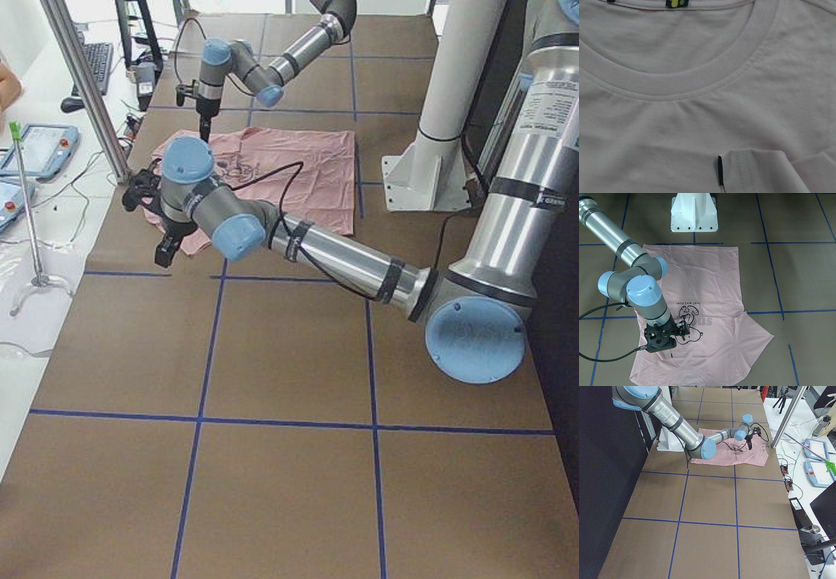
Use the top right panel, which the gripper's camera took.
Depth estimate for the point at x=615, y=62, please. 24.8 centimeters.
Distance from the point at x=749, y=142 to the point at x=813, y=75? 6.5 centimeters.
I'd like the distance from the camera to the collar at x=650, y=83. 24.5 centimeters.
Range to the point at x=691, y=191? 23.0 centimeters.
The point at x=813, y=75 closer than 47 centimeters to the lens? Yes.
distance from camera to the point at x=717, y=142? 23.8 centimeters.
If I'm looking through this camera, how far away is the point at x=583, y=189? 22.8 centimeters.
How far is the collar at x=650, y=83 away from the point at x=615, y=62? 3.1 centimeters.
